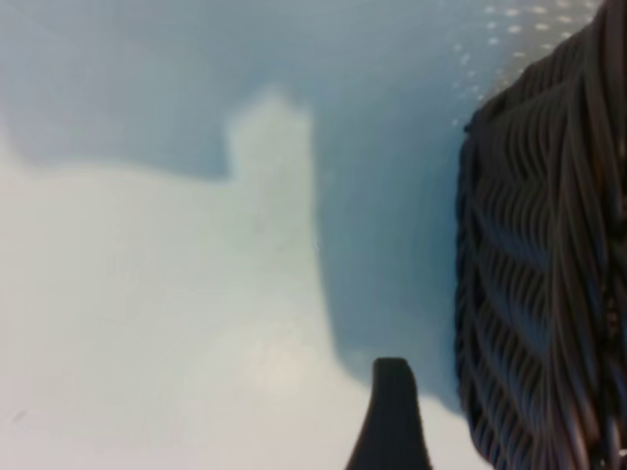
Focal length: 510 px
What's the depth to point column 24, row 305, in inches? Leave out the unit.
5.7

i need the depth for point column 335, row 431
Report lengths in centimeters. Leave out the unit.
18.0

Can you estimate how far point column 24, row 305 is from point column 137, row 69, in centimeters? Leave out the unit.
7.4

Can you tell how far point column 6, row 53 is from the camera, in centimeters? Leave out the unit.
13.3

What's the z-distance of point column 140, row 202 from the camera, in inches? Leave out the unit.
5.8

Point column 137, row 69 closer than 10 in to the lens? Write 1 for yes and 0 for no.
1

